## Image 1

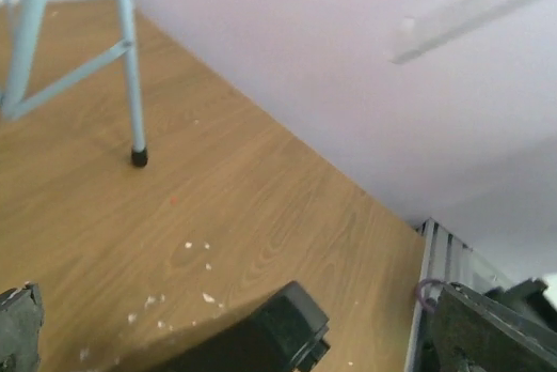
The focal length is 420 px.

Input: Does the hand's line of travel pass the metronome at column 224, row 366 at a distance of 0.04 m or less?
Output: No
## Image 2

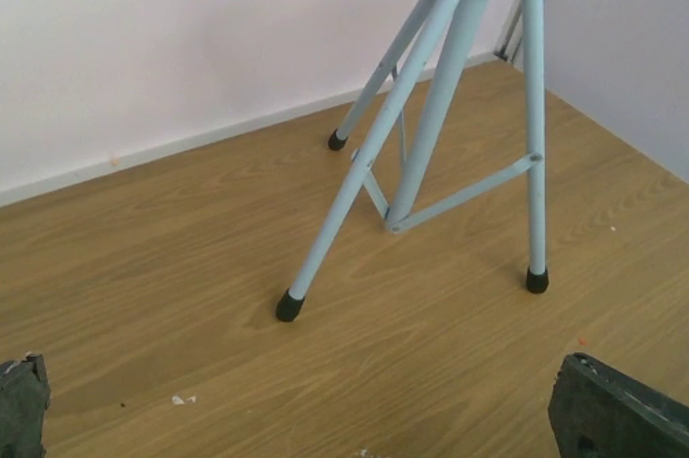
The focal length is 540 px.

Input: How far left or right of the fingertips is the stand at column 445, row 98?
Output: Right: 0.117 m
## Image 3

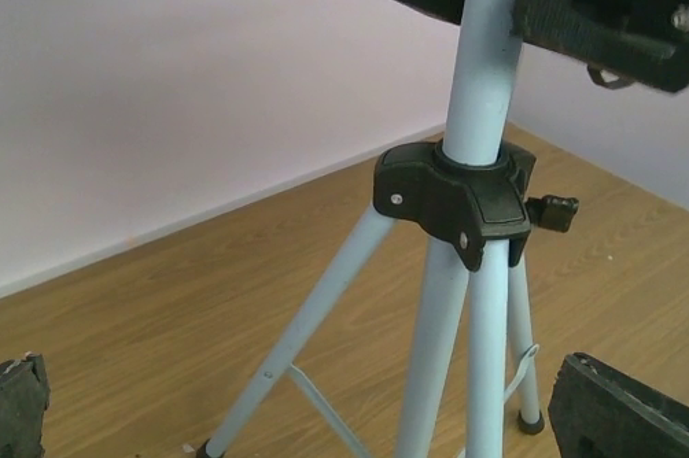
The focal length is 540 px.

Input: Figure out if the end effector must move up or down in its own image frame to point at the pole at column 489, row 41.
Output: Up
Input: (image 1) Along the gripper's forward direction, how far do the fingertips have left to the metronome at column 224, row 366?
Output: ~0.059 m
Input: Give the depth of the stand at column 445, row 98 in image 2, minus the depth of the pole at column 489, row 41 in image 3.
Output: 0.237 m
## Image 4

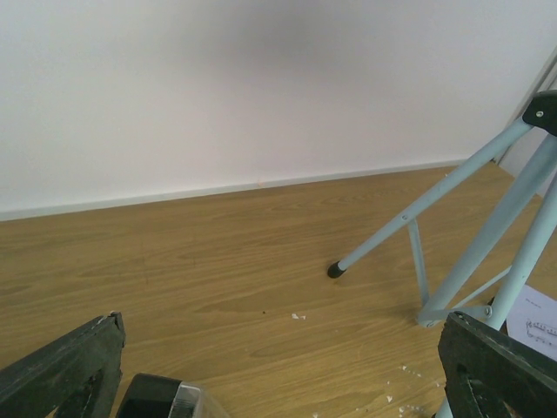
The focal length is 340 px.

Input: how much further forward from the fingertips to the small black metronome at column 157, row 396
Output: ~0.036 m
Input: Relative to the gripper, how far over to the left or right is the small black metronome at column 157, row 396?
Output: Left: 0.057 m
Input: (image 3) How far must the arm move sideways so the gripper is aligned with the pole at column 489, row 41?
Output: Right: 0.064 m
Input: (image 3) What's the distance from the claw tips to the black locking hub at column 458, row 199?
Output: ~0.112 m
